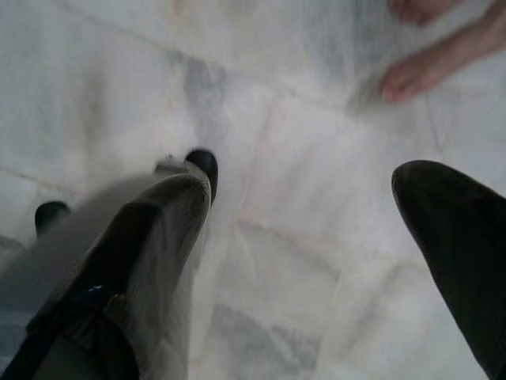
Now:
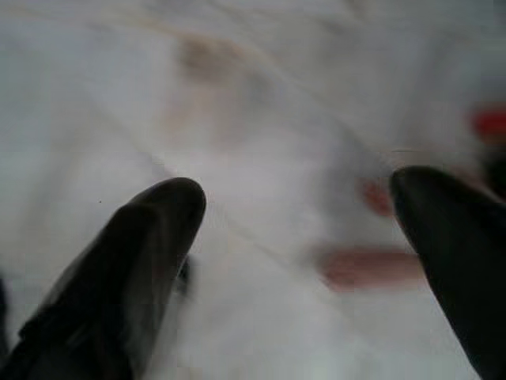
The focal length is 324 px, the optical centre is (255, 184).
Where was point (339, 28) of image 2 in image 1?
out of view
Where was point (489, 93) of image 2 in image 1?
out of view
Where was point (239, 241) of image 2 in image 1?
[289, 98]
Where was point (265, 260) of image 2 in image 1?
[320, 107]
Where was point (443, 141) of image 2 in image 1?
out of view
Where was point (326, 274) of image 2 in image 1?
[387, 90]
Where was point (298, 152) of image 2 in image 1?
out of view
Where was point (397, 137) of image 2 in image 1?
out of view
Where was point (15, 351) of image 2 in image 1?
on the gripper
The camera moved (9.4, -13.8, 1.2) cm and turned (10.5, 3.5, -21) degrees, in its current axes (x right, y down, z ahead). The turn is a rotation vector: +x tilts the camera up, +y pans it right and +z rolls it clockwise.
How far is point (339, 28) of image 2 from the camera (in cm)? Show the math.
In image 1: out of view, so can't triangulate
Depth by eye ≈ 73.7 cm
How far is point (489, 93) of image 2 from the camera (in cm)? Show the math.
In image 1: out of view, so can't triangulate
Depth by eye ≈ 80.4 cm
